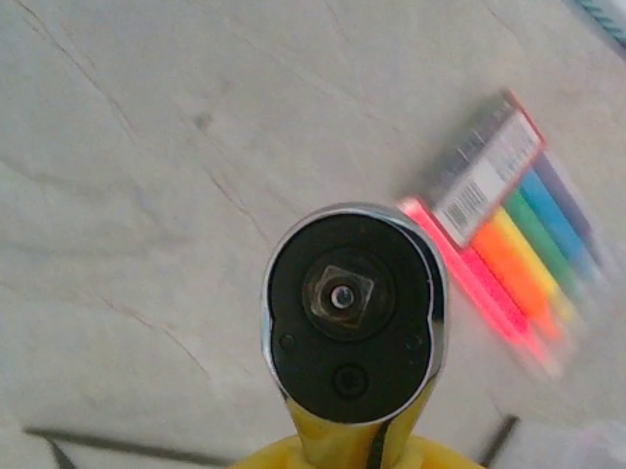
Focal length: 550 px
(1) Please determine whether the surface at 303,461 is closer to the camera than the surface at 548,158. Answer yes or no.
Solution: Yes.
(2) Give me the range from the camera to the round-headed ratchet at 351,312. (Unit: cm)
Solution: 7.1 cm.
(3) Please compare the surface at 464,240 and the surface at 10,229 and say which is nearer to the camera.
Solution: The surface at 10,229.
(4) What is the distance between the camera and the surface at 439,49 (cm)?
Solution: 29.0 cm.
(5) camera to the surface at 304,274 distance pls
(Unit: cm)
Solution: 7.2 cm.
(6) Give me the direct distance from the surface at 304,274 to the round-headed ratchet at 351,312. (Unit: cm)
Solution: 0.8 cm.
